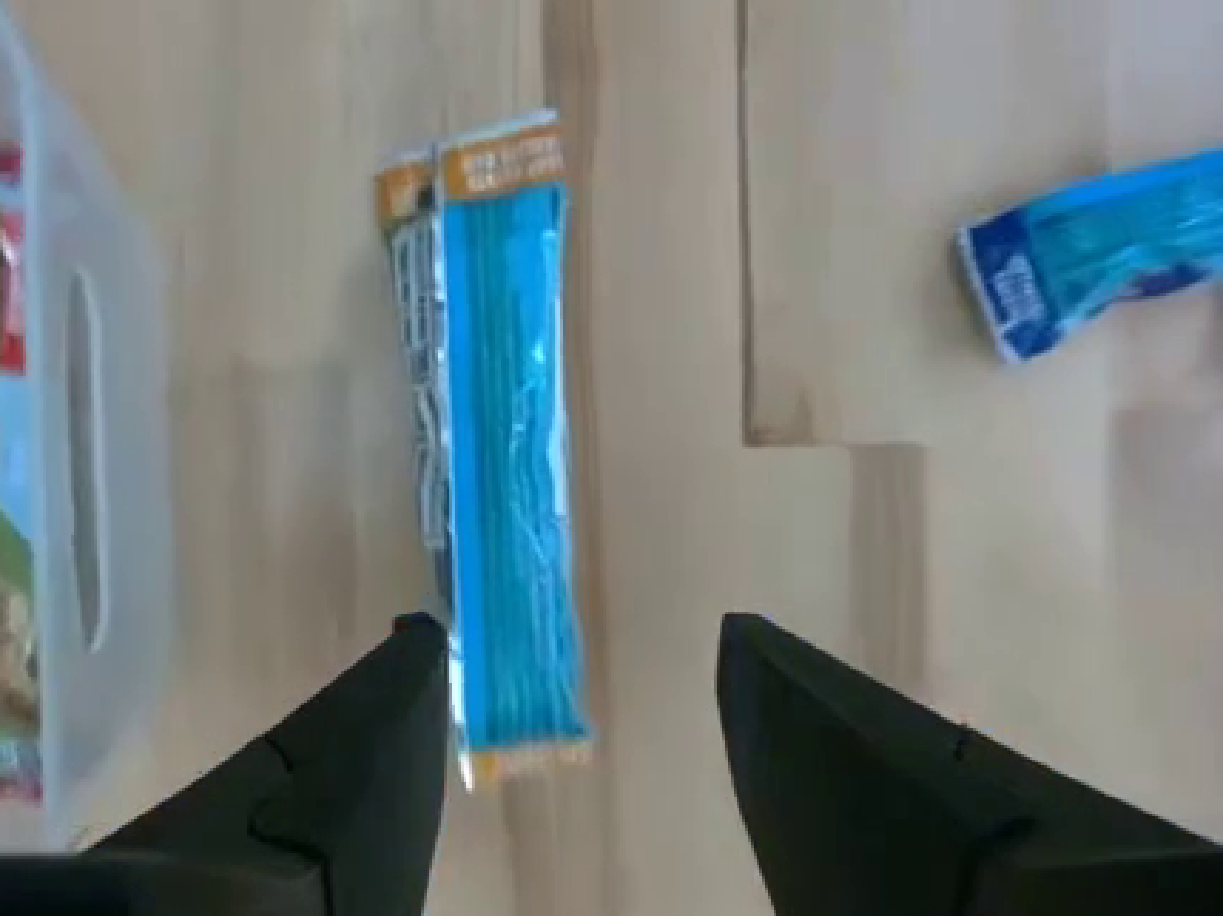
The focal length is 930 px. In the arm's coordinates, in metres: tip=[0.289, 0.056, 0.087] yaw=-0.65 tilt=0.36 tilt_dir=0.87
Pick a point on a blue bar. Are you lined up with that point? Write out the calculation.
Blue bar: at (507, 428)
Spot straight below the gripper: (561, 601)
Offset right in the image ≈ -0.011 m
Offset up in the image ≈ 0.034 m
Image right, in the arm's axes = (cos(yaw), sin(yaw)) = (cos(-0.65), sin(-0.65)) = (0.796, -0.605)
Image up, in the arm's axes = (-sin(yaw), cos(yaw)) = (0.605, 0.796)
Move = offset right × image right + offset up × image up = -0.011 × (0.796, -0.605) + 0.034 × (0.605, 0.796) = (0.012, 0.034) m
Goal = tip + move = (0.289, 0.056) + (0.012, 0.034) = (0.301, 0.090) m
Distance to move = √(0.012² + 0.034²) = 0.036 m
Lined up (within 0.02 m)? 0.036 ≥ 0.02, so no
